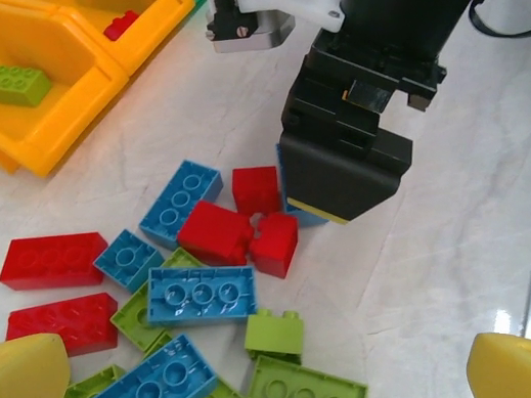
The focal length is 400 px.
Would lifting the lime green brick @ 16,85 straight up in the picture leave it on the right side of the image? no
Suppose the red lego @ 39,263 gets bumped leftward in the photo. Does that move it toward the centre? no
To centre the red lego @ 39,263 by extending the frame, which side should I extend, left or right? left
